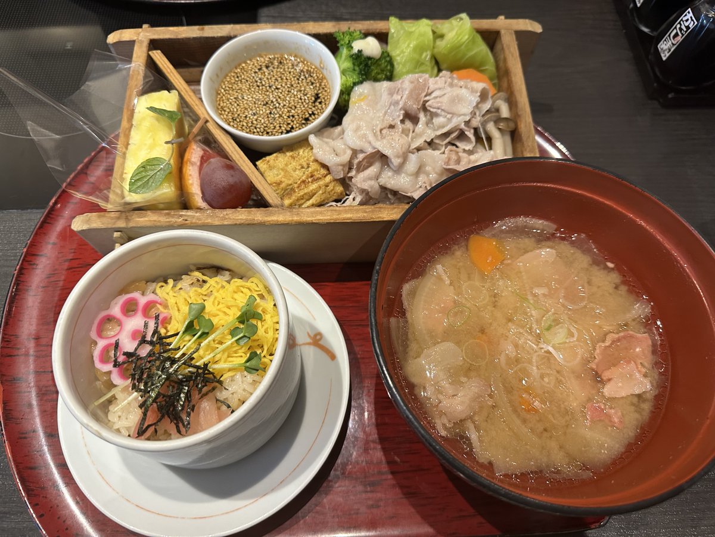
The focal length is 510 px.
**Give me the width of the pineapple slice located at (154, 146), please.**
0.025 m.

**Give me the direct distance from the pineapple slice located at (154, 146) to the broccoli floret located at (350, 64).**
0.110 m.

**Can you estimate how long the pineapple slice located at (154, 146) is?**
0.056 m.

